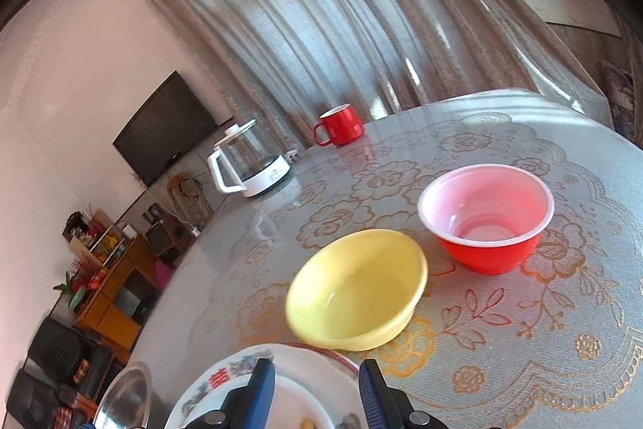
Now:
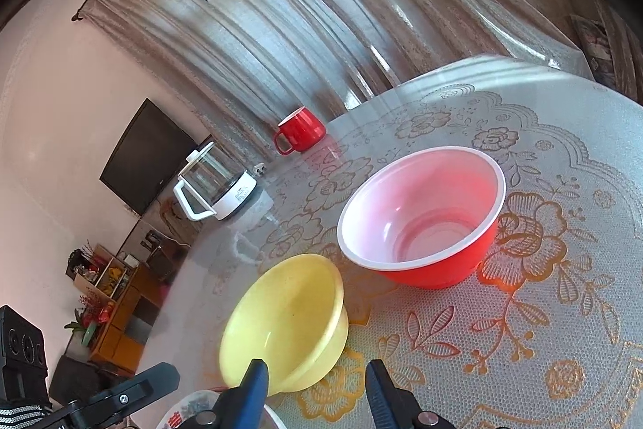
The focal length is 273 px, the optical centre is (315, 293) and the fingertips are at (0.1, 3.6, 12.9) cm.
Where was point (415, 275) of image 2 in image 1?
[482, 258]
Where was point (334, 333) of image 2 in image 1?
[418, 295]
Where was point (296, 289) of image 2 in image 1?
[362, 260]
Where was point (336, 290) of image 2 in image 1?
[421, 259]
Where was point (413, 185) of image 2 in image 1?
[474, 190]
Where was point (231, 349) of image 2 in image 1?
[298, 305]
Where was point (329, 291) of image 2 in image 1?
[410, 261]
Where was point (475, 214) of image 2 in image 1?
[522, 222]
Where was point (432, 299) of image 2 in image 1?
[485, 282]
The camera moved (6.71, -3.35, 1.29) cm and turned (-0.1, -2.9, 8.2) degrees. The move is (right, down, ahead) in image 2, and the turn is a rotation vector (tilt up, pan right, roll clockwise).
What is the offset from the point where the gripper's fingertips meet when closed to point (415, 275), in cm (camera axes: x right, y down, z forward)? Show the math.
In image 1: (482, 258)
Lens distortion: too large to triangulate
Depth by eye ≈ 13.6 cm
Right of the camera ≈ 5.2 cm
Down from the camera ≈ -0.9 cm
Offset = (right, down, depth) − fingertips = (5.2, -0.9, 13.6) − (0.1, 3.6, 12.9) = (5.1, -4.5, 0.7) cm
Between the fingers? no
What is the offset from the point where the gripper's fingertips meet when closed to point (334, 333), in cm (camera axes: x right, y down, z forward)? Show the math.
In image 1: (418, 295)
Lens distortion: small
Corrected for the turn = (418, 295) rotated by (0.1, 2.9, -8.2) degrees = (433, 279)
Parallax in x = 433 − 334 = 99 px
Pixels from centre = 433 − 315 = 118 px
Depth = (focal length × move right − pixels from centre × move ahead) / parallax = (273 × 6.71 − 118 × 1.29) / 99 = (1831.83 − 152.22) / 99 = 1679.61 / 99 = 17.0 cm
Right of the camera = (x − centre x) × depth / focal length = (334 − 315) × 17.0 / 273 = 1.2 cm
Down from the camera = (y − centre y) × depth / focal length = (333 − 293) × 17.0 / 273 = 2.5 cm
Offset = (right, down, depth) − fingertips = (1.2, 2.5, 17.0) − (0.1, 3.6, 12.9) = (1.1, -1.1, 4.1) cm
Between the fingers? no
